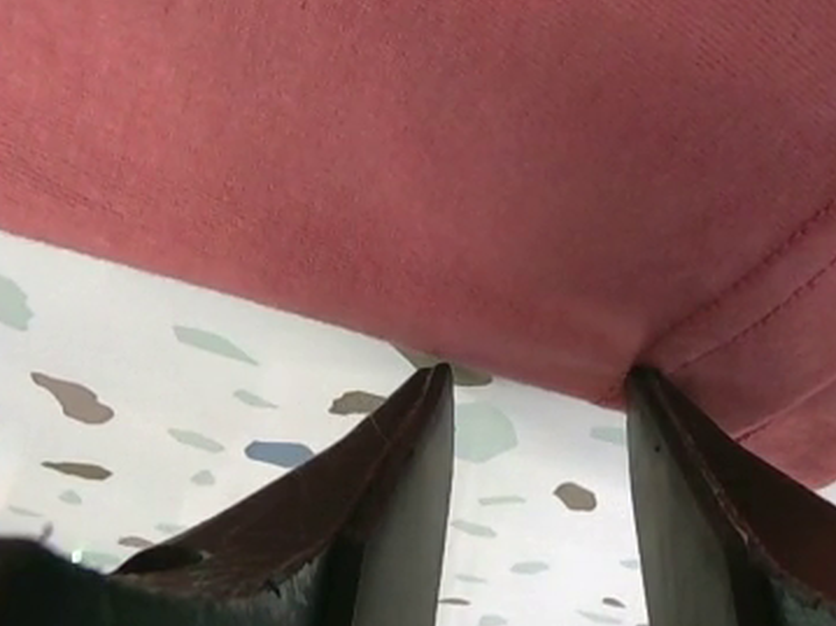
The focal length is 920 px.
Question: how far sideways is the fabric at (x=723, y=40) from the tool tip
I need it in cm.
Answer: 2.0 to the right

